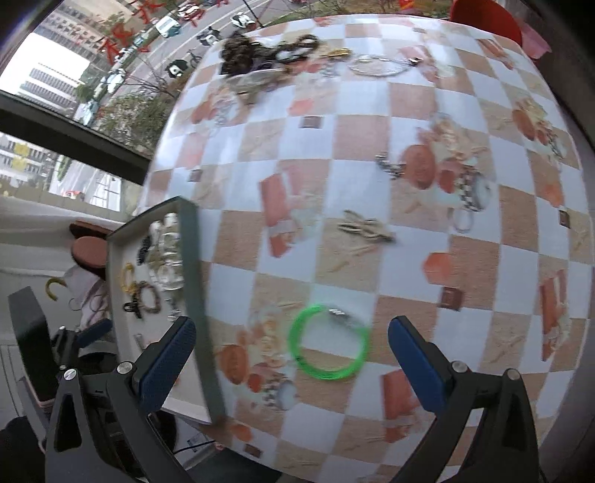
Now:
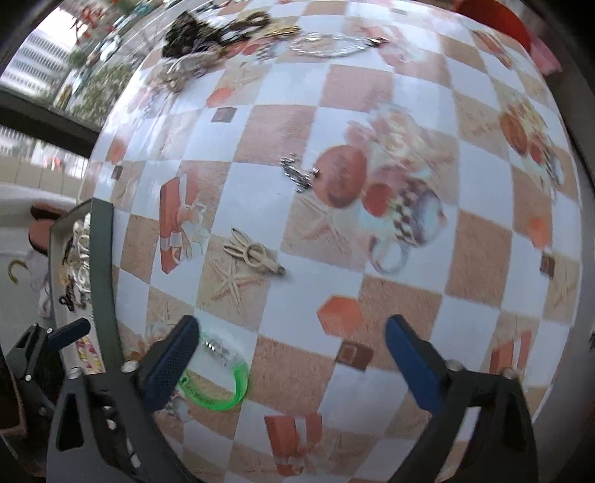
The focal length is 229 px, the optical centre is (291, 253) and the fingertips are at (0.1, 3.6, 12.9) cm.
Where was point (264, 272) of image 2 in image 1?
[377, 242]
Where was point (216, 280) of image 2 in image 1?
[333, 255]
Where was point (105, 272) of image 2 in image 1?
[194, 269]
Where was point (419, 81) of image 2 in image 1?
[453, 93]
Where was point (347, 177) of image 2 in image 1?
[425, 167]
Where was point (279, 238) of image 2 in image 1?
[386, 214]
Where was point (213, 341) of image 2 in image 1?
[337, 308]
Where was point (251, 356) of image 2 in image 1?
[370, 316]
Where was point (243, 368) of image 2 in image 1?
[365, 329]
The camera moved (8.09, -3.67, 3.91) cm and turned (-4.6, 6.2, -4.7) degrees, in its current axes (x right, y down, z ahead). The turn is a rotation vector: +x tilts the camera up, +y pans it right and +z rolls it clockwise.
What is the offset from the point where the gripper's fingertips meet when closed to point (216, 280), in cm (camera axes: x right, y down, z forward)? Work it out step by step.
Match in image 1: (333, 255)
Lens distortion: small
Without the rotation = (333, 255) rotated by (4.6, -6.2, 4.7) degrees = (308, 239)
Shift in x = 308 - 216 = 92 px
Pixels from centre = 308 - 291 = 17 px
Depth = (focal length * move right - pixels from centre * move ahead) / shift = (229 * 8.09 - 17 * 3.91) / 92 = (1852.61 - 66.47) / 92 = 1786.14 / 92 = 19.4 cm
Right of the camera: about -6.6 cm
Down from the camera: about 2.4 cm
From the fingertips = (right, down, depth) - fingertips = (-6.6, 2.4, 19.4) - (0.1, 3.6, 12.9) = (-6.7, -1.2, 6.5) cm
Between the fingers? no
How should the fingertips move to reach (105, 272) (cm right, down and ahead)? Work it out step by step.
Match in image 1: (194, 269)
Lens distortion: too large to triangulate
Depth by eye: about 21.2 cm
Right of the camera: about -22.9 cm
Down from the camera: about 2.4 cm
From the fingertips = (right, down, depth) - fingertips = (-22.9, 2.4, 21.2) - (0.1, 3.6, 12.9) = (-23.0, -1.2, 8.3) cm
Between the fingers? no
